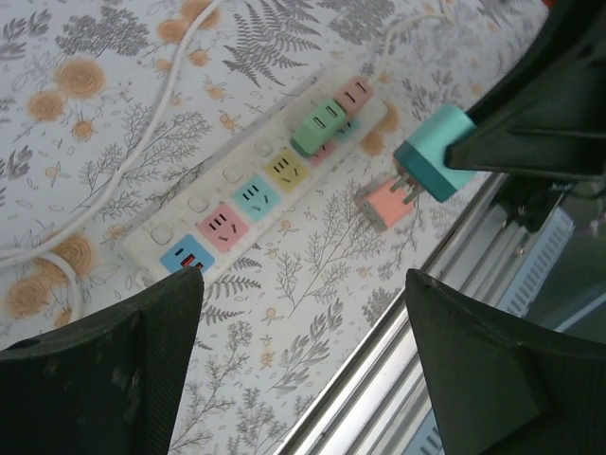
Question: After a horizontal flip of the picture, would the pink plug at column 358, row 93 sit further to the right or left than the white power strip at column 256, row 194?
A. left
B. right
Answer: A. left

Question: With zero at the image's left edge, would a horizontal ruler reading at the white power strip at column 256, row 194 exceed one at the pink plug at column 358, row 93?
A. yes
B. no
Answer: B. no

